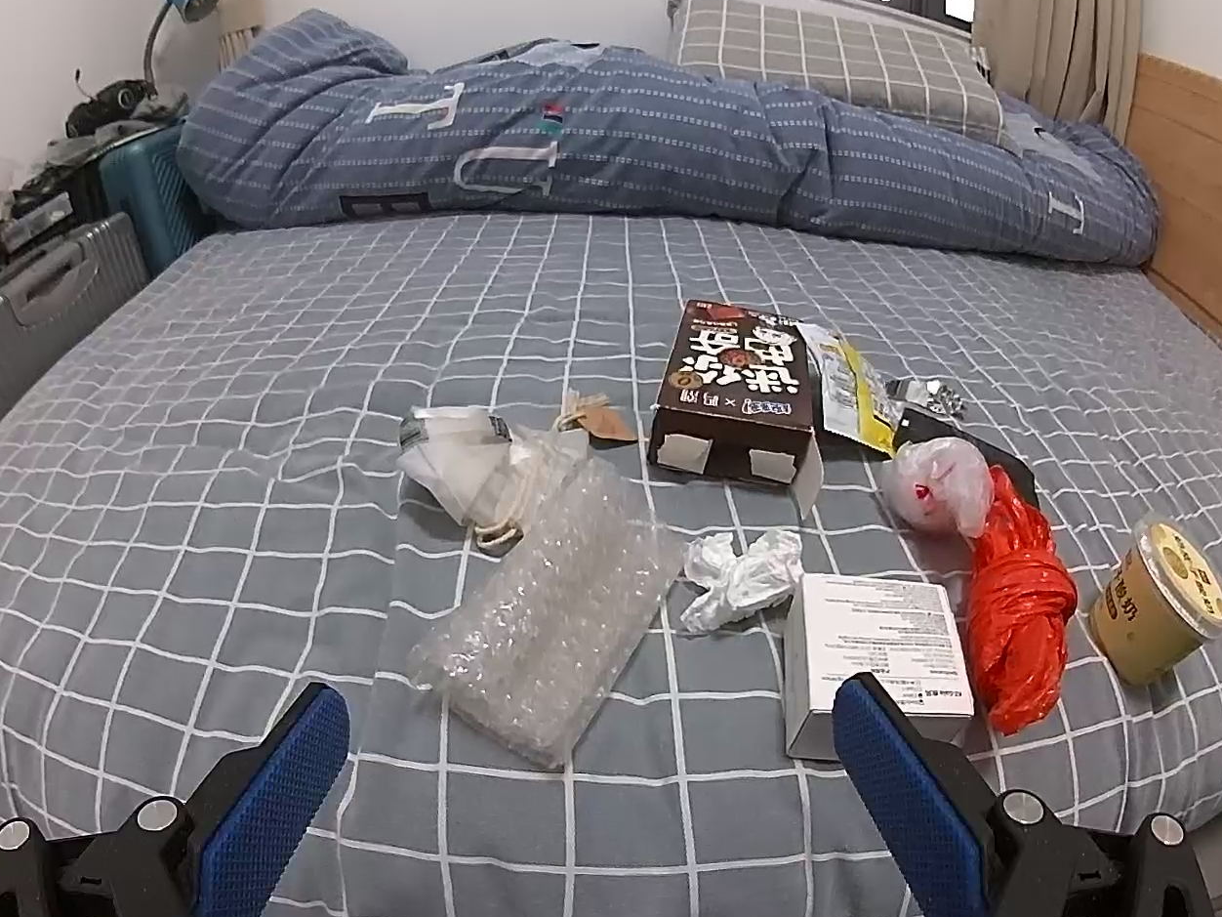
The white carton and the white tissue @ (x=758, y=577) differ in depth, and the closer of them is the white carton.
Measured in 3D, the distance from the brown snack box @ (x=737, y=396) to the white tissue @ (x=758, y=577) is 12 cm.
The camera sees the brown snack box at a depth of 34 cm.
